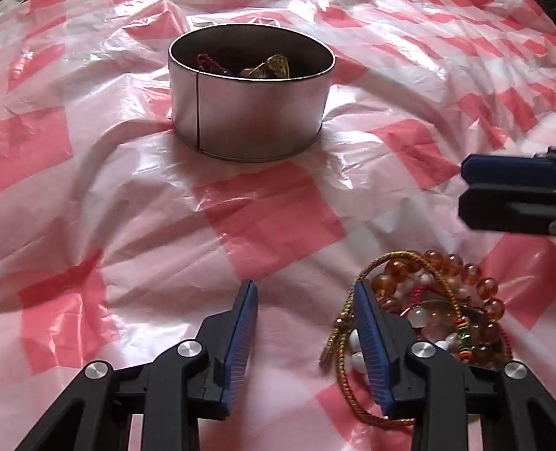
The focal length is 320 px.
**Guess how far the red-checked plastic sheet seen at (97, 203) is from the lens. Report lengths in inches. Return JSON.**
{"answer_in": 5.6}

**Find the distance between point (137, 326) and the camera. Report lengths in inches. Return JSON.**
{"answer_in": 4.6}

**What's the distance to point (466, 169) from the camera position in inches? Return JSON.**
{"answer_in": 5.6}

